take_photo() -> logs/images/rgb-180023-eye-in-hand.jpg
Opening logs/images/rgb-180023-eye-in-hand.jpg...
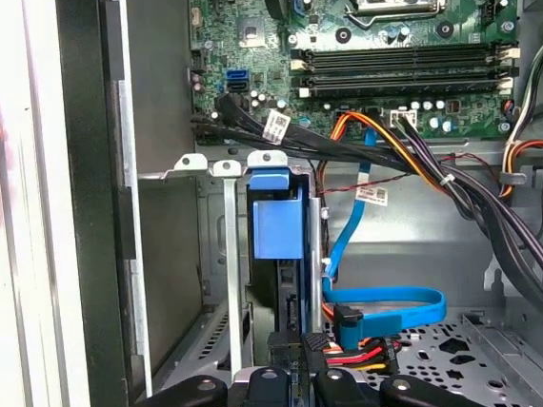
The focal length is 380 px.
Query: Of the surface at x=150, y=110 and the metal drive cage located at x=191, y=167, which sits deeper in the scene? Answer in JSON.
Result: {"estimate": "surface at x=150, y=110"}
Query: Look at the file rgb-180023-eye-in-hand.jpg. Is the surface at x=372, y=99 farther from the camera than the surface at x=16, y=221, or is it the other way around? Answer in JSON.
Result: {"estimate": "surface at x=16, y=221"}
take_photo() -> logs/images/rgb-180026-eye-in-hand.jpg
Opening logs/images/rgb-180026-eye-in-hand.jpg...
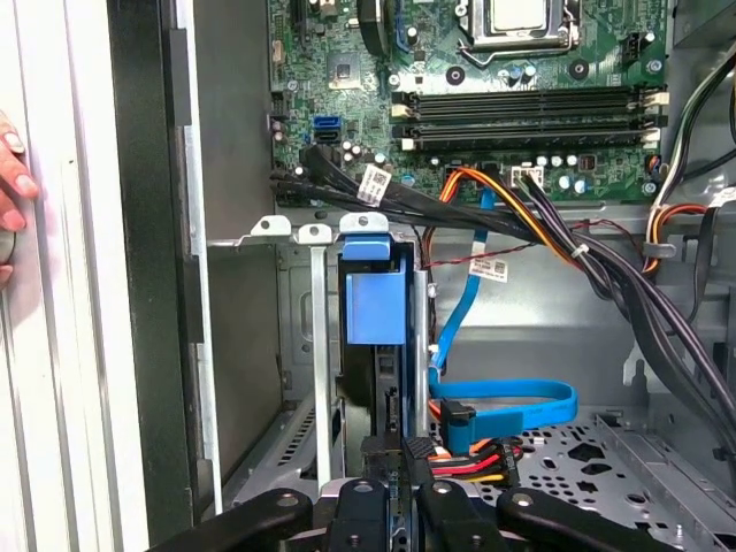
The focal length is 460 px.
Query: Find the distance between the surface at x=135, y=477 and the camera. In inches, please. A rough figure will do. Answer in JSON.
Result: {"estimate_in": 14}
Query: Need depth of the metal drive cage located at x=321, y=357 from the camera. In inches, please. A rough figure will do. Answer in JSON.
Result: {"estimate_in": 7}
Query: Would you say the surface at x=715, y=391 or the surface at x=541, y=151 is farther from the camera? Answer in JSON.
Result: {"estimate": "surface at x=541, y=151"}
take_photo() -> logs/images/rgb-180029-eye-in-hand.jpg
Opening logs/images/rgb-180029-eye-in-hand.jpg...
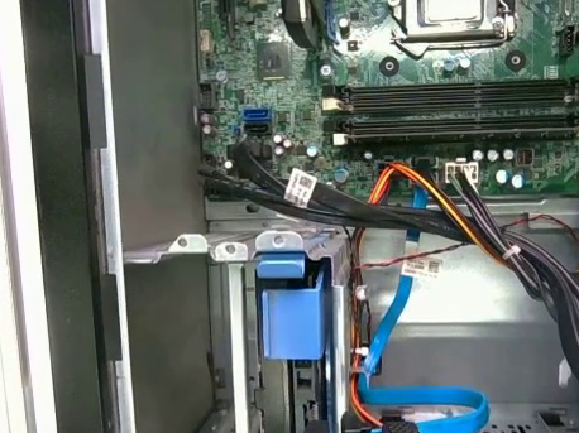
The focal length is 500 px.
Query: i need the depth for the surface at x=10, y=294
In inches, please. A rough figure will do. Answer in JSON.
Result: {"estimate_in": 15}
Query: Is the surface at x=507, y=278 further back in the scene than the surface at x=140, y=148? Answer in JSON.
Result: {"estimate": true}
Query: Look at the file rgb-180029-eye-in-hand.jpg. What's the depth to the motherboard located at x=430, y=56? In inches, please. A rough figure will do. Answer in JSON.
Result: {"estimate_in": 12}
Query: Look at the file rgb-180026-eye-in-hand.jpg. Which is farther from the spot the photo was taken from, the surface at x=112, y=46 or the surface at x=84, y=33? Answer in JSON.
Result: {"estimate": "surface at x=84, y=33"}
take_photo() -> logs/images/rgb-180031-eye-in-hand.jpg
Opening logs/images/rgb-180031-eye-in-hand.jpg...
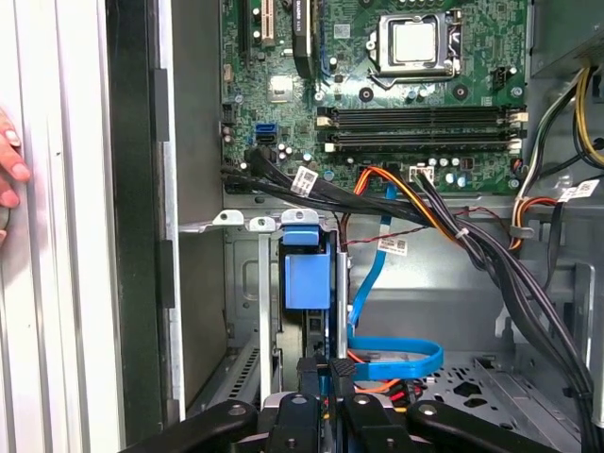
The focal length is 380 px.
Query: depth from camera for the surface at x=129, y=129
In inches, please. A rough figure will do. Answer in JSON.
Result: {"estimate_in": 6}
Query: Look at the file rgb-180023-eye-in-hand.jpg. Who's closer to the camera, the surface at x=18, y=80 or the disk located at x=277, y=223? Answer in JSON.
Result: {"estimate": "disk located at x=277, y=223"}
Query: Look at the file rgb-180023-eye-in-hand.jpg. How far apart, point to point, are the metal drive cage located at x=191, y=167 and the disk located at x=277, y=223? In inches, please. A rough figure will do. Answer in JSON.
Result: {"estimate_in": 2}
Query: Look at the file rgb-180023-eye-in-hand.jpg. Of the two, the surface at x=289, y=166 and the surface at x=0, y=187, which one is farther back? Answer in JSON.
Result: {"estimate": "surface at x=0, y=187"}
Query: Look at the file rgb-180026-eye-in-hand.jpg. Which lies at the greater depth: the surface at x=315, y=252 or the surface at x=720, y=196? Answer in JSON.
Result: {"estimate": "surface at x=720, y=196"}
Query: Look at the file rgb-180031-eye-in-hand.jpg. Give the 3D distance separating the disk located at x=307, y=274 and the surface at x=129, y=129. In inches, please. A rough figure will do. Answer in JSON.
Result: {"estimate_in": 4}
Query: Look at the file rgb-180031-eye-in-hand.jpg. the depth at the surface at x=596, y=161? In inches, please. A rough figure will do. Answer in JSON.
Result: {"estimate_in": 10}
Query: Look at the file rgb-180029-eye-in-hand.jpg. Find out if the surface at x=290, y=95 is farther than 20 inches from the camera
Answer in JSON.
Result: {"estimate": false}
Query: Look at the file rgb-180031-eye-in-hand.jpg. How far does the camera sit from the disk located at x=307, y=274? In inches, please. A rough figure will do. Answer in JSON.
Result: {"estimate_in": 7}
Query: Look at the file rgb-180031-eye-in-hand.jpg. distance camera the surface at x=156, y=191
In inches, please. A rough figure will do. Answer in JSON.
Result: {"estimate_in": 7}
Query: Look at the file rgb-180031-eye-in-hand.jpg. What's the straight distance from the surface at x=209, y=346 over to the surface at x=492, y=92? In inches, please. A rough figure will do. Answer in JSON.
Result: {"estimate_in": 12}
